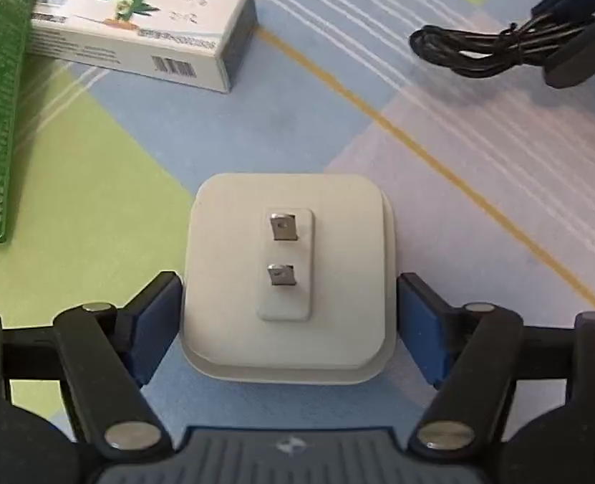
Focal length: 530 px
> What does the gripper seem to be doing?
Grasping or positioning around a white plug adapter.
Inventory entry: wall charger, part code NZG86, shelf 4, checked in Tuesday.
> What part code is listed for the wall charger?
NZG86
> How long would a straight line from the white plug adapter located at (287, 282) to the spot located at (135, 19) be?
Approximately 12.3 cm.
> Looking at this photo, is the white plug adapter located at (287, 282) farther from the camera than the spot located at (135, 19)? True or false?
False.
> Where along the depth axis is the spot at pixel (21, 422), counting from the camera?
Approximately 6.1 cm.
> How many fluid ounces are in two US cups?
16 fluid ounces.
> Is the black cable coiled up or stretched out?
Coiled up.
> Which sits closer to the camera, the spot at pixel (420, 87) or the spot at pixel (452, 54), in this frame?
The spot at pixel (452, 54).
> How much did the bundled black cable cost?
Can't tell from the photo.
